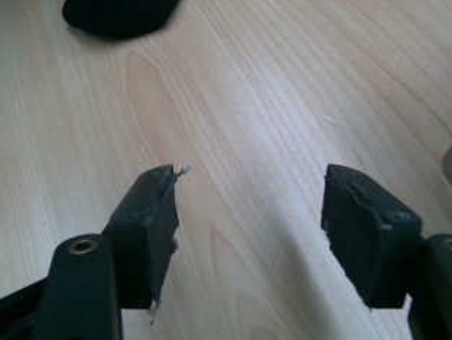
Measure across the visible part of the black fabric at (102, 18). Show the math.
Actual size ≈ 6.8 cm
Opposite edges: (65, 18), (166, 18)
Apparent size = 166 - 65 = 101 px
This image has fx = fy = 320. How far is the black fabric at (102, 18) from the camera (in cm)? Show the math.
Depth = focal length · actual size / apparent size = 320 · 6.8 / 101 = 21.5 cm
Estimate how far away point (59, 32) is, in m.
0.216
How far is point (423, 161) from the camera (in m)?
0.152
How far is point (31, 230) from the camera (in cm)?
16.4
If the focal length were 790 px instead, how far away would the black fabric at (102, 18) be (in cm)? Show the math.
Depth = focal length · actual size / apparent size = 790 · 6.8 / 101 = 53.2 cm
